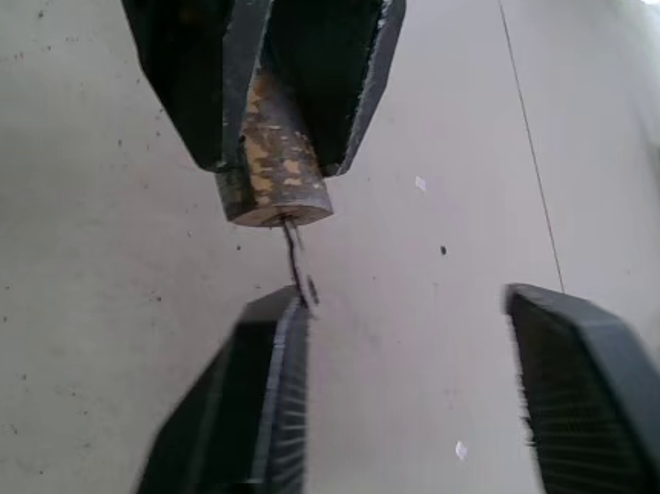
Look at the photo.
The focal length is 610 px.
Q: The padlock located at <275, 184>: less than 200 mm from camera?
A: yes
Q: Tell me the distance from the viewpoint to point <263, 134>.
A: 94 mm
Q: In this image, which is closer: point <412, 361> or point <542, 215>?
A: point <412, 361>
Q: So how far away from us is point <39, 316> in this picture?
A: 119 mm
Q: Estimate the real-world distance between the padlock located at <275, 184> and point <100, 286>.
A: 59 mm
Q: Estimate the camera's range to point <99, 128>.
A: 141 mm
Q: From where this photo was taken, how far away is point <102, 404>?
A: 122 mm
